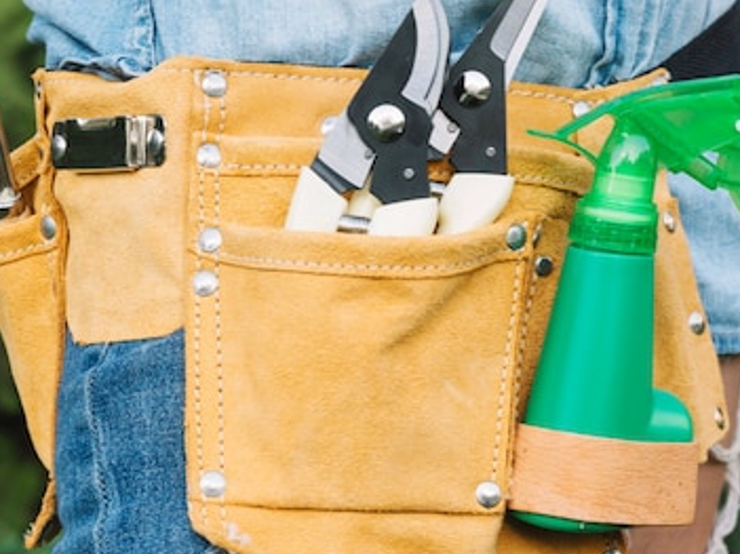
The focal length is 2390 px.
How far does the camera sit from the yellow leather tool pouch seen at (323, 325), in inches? 44.5 in
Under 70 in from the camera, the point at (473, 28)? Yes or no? yes
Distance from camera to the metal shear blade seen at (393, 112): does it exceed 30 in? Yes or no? yes
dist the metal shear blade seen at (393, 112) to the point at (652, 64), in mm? 174 mm
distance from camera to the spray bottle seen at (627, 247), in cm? 113.4 cm
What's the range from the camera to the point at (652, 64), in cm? 123.0 cm
